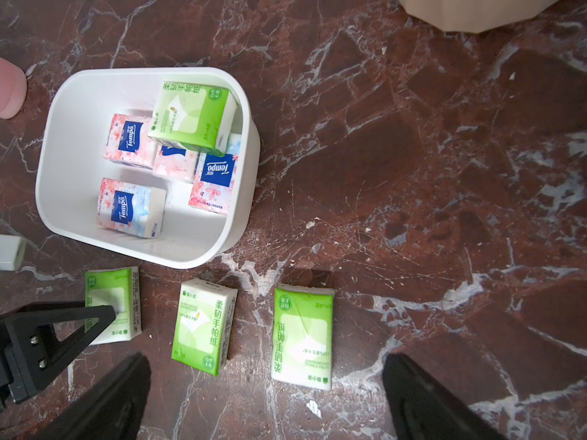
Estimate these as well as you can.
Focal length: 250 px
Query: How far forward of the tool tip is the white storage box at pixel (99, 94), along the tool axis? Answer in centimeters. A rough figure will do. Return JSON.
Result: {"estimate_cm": 25}
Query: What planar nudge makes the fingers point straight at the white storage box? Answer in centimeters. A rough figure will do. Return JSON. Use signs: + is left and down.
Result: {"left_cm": 20, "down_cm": -8}
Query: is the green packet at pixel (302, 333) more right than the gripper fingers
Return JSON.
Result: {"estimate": true}
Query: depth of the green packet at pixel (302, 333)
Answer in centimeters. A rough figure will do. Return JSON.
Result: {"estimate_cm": 21}
